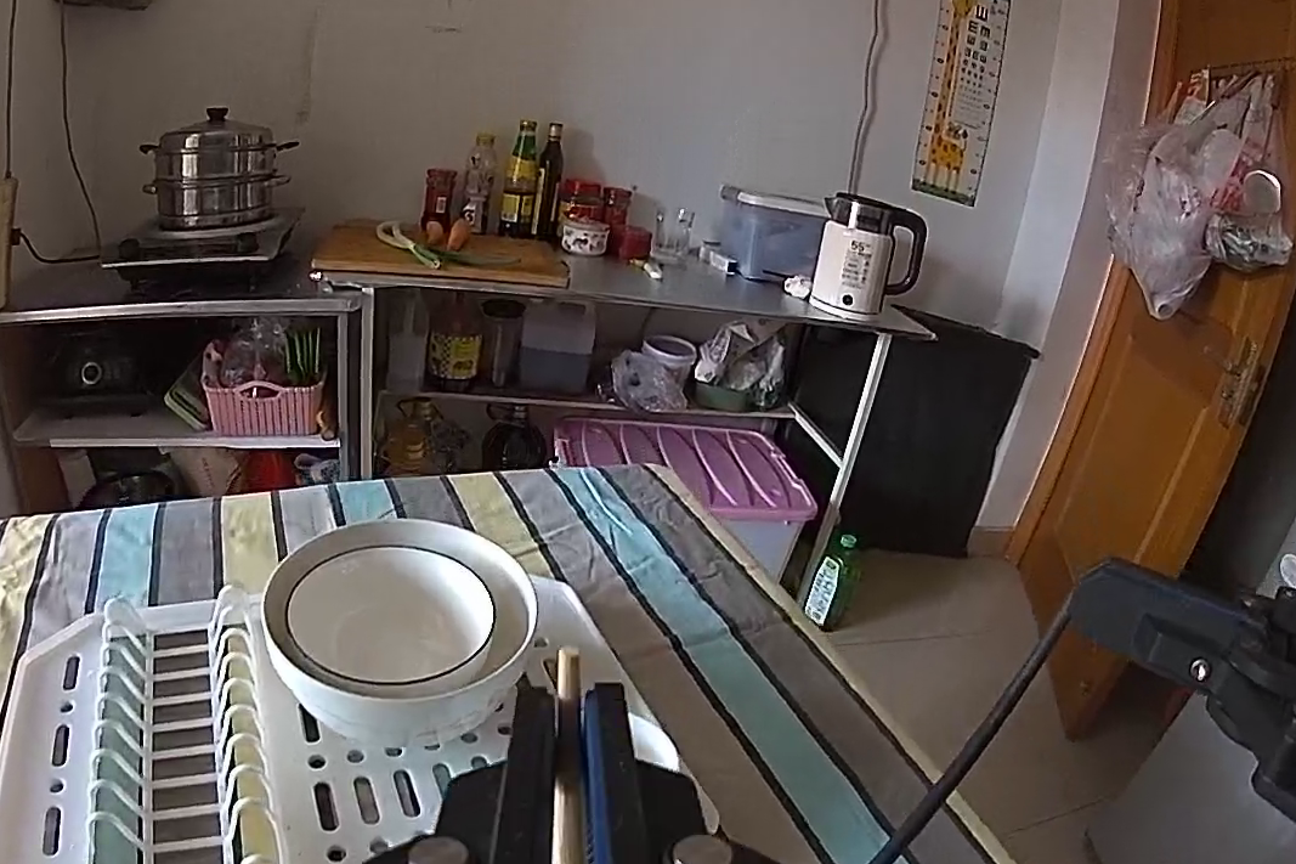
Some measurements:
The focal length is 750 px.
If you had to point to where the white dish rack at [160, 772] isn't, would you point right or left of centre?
right
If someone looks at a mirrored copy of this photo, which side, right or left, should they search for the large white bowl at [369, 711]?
right
